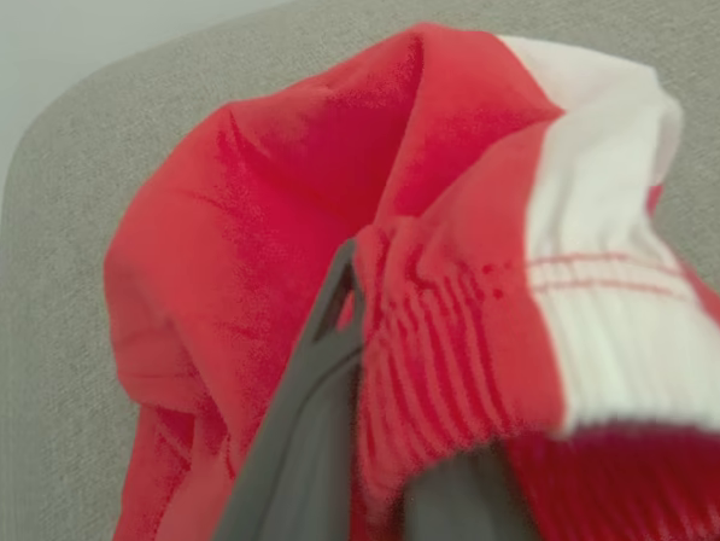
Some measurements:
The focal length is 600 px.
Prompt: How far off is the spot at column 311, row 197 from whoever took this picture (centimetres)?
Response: 17.1 centimetres

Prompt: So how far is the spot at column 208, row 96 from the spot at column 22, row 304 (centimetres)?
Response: 12.4 centimetres

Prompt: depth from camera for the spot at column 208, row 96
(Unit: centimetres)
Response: 28.2 centimetres

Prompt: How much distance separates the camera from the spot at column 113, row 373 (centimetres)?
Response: 20.3 centimetres

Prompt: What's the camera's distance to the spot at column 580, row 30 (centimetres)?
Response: 27.4 centimetres

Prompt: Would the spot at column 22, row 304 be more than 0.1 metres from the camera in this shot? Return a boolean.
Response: true

